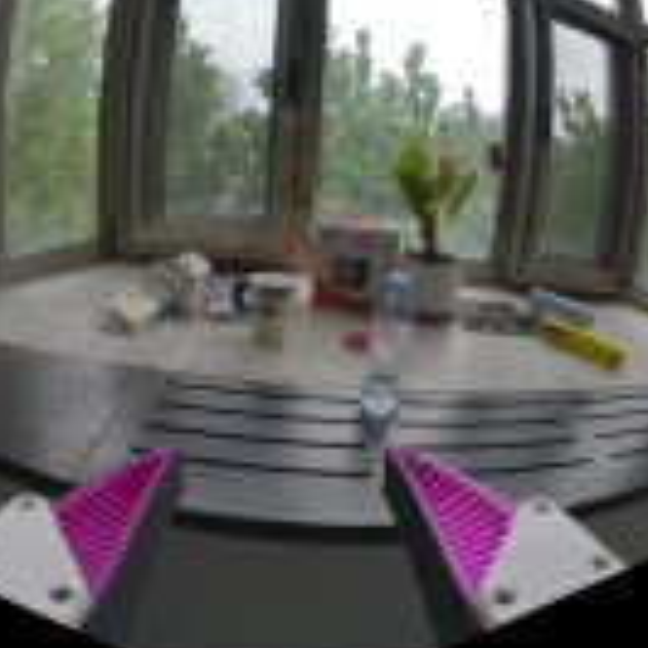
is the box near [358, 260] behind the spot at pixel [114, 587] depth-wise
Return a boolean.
true
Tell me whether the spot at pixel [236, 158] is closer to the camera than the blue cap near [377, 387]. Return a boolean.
false
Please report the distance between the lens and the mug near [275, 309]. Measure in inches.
32.3 inches
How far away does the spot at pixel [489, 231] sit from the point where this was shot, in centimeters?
139.3 centimeters
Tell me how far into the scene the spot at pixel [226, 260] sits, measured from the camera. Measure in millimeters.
1319 millimeters
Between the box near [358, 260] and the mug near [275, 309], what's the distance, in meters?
0.319 meters
